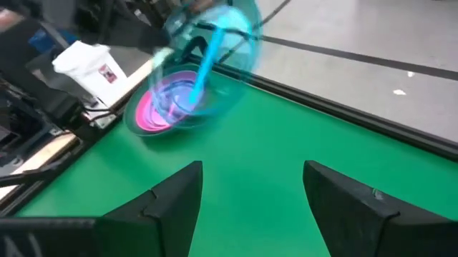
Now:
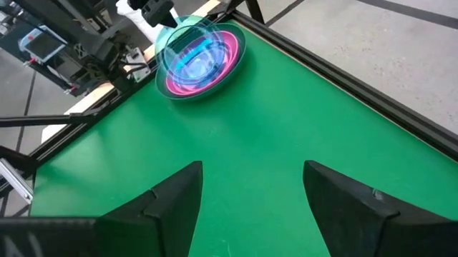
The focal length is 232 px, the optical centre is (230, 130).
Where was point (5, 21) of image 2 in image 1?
out of view
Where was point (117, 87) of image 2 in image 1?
[79, 136]
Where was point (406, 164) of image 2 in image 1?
[363, 148]
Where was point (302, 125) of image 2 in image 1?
[274, 136]
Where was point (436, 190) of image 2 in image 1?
[389, 162]
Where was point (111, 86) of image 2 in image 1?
[71, 137]
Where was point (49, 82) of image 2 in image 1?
out of view
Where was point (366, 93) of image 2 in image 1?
[318, 102]
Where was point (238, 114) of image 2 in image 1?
[215, 139]
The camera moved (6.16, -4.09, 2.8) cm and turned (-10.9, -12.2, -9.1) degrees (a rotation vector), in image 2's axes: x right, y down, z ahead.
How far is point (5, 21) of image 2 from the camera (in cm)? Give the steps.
Same point in image 1: out of view, so can't triangulate
Depth by eye ≈ 202.9 cm
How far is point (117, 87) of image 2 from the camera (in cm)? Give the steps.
Same point in image 1: (79, 136)
Lens distortion: small
Without the rotation = (79, 136) rotated by (10.9, 12.2, 9.1) degrees = (143, 75)
Shift in x = 143 − 117 = 26 px
Pixels from centre = 143 − 230 = -87 px
Depth = (focal length × move right − pixels from centre × move ahead) / shift = (232 × 6.16 − (-87) × 2.8) / 26 = (1429.12 − (-243.6)) / 26 = 1672.72 / 26 = 64.3 cm
